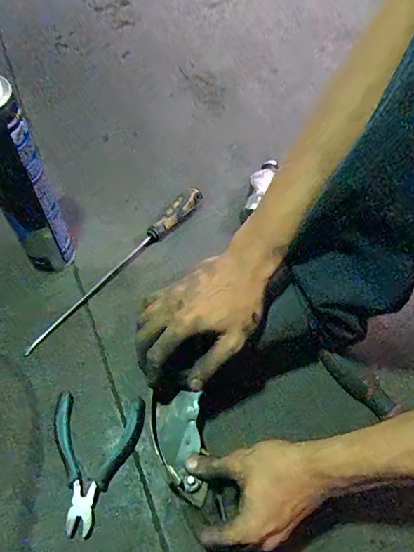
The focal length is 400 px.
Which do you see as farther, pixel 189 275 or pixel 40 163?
pixel 40 163

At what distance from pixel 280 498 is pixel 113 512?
0.604 feet

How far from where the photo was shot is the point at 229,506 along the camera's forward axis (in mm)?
383

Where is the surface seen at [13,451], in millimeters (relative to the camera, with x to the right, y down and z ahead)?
(-220, 200, 422)

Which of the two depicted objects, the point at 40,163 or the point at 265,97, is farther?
the point at 265,97

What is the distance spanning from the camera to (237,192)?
2.195 ft

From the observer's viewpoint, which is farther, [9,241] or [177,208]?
[177,208]

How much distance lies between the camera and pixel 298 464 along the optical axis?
33.3 centimetres

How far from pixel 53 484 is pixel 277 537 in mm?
239

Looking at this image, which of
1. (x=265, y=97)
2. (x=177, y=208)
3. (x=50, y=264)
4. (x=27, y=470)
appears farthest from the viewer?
(x=265, y=97)

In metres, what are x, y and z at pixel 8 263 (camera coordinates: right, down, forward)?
(-0.258, -0.015, 0.514)

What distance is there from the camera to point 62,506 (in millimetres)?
387

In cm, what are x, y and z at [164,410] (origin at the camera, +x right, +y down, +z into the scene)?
(-4.7, 14.9, 42.4)

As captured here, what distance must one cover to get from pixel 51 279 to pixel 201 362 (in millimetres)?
285

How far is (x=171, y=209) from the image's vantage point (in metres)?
0.61

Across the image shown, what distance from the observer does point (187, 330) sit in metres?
0.37

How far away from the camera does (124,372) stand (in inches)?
19.05

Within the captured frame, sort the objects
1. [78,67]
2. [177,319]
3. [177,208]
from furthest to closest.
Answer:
[78,67], [177,208], [177,319]

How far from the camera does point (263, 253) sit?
1.259 feet

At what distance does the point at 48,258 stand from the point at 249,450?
1.204 feet

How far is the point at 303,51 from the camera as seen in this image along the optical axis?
947 millimetres

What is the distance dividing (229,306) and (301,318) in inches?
3.86

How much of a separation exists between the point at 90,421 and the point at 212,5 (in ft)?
3.10
